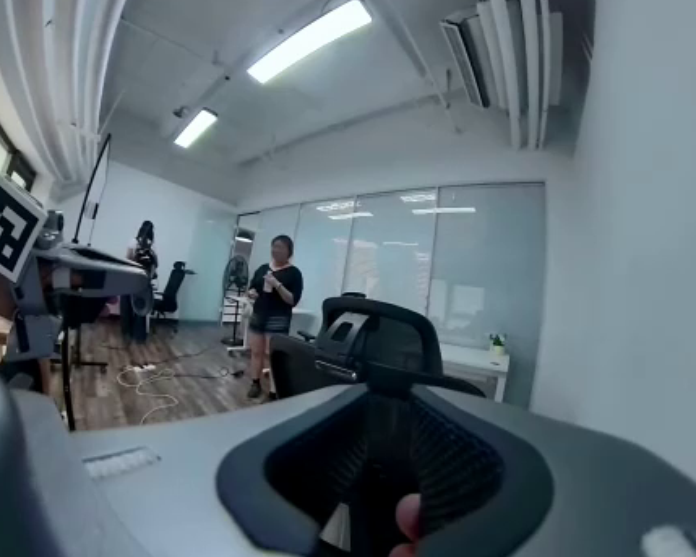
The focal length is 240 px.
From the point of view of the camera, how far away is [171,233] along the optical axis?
13.485ft

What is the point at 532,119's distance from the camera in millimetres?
1469

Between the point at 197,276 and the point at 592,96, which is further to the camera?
the point at 197,276

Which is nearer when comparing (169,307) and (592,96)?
(592,96)

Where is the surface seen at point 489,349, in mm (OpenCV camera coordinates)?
(1237, 656, 1932)

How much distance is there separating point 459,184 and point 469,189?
116 millimetres

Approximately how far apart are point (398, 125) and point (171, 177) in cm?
410.5

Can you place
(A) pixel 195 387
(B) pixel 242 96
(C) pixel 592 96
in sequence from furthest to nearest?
(B) pixel 242 96, (A) pixel 195 387, (C) pixel 592 96

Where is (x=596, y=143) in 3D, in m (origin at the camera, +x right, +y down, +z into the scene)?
(1.571, -0.879, 0.977)

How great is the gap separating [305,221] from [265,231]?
3.405 ft

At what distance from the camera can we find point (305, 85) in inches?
97.38

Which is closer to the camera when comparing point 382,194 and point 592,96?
point 592,96

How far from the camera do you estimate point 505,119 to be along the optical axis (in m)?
1.971

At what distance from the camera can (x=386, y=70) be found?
2085 mm

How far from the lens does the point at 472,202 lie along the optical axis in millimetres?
2155

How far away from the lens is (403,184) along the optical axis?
2.656 m

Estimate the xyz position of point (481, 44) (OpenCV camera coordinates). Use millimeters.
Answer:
(849, -1622, 1129)

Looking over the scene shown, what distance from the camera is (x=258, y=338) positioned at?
2.209m

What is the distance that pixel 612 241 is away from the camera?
872 millimetres

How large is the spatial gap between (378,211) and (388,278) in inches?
32.18

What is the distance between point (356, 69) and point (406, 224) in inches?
70.87

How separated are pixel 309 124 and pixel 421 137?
63.98 inches

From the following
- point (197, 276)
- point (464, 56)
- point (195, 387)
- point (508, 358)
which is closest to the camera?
point (464, 56)
